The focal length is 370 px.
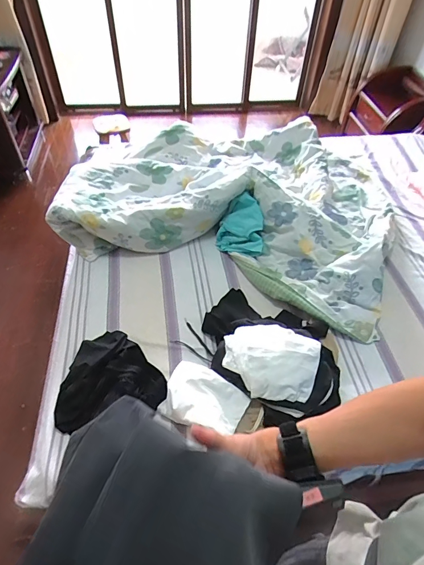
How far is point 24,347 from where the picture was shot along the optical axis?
1560 mm

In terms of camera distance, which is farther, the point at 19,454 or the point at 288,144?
the point at 288,144

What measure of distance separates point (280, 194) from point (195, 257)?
0.415 m

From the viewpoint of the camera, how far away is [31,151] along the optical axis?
2526 mm

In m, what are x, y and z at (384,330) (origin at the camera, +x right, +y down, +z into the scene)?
(0.597, 0.167, 1.271)

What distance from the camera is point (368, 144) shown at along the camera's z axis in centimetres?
203.4

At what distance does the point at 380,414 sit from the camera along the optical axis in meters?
0.414

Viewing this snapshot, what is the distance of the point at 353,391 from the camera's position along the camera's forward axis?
115.6 cm

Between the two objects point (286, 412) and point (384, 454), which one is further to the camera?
point (286, 412)

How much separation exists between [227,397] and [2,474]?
3.008ft

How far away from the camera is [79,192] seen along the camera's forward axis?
145.1 centimetres

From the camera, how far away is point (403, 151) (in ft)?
6.439

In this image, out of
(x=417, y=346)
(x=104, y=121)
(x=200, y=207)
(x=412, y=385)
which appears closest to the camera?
(x=412, y=385)

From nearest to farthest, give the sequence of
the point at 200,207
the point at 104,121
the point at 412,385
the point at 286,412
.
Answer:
the point at 412,385 → the point at 286,412 → the point at 200,207 → the point at 104,121

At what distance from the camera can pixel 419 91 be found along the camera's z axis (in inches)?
91.03

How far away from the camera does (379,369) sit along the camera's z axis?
3.992 feet

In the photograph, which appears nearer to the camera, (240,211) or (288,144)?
(240,211)

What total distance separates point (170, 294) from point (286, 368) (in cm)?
52.9

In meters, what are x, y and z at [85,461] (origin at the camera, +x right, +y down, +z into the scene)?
(-0.125, 0.176, 0.363)

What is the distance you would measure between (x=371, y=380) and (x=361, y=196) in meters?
0.922

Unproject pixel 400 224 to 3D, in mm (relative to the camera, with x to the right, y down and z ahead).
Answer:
(839, -258, 1636)

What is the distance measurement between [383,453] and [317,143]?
5.471ft

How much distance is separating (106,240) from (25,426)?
2.554ft
